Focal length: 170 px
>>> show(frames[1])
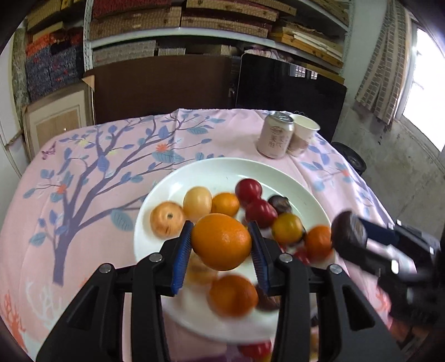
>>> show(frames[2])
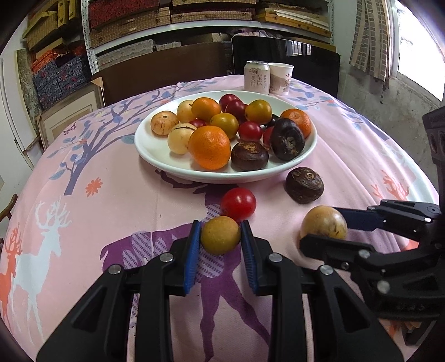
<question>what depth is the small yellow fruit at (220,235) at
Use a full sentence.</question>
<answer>Along the camera's viewing axis, the small yellow fruit at (220,235) is 0.110 m out.</answer>
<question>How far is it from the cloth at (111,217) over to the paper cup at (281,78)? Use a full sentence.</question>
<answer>Taking depth into account, the cloth at (111,217) and the paper cup at (281,78) are 0.452 m apart.</answer>
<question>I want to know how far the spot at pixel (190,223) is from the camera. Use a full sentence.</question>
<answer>Seen from the camera, the spot at pixel (190,223) lies at a depth of 0.154 m.</answer>
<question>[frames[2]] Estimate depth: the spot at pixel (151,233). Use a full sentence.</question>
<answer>The spot at pixel (151,233) lies at roughly 0.147 m from the camera.</answer>
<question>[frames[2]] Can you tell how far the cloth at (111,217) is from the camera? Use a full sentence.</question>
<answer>The range from the camera to the cloth at (111,217) is 0.160 m.</answer>
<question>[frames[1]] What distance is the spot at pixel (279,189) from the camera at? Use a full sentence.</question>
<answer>The distance between the lens and the spot at pixel (279,189) is 0.267 m.</answer>
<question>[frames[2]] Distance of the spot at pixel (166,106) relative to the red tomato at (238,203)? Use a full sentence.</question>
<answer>The spot at pixel (166,106) lies at a distance from the red tomato at (238,203) of about 0.236 m.</answer>
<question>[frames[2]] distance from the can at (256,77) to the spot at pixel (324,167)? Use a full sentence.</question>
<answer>Measured point to point, the can at (256,77) and the spot at pixel (324,167) are 0.279 m apart.</answer>
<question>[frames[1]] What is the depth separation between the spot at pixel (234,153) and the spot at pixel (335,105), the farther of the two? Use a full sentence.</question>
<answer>Behind the spot at pixel (234,153), at a greater camera distance, sits the spot at pixel (335,105), by 0.718 m.</answer>
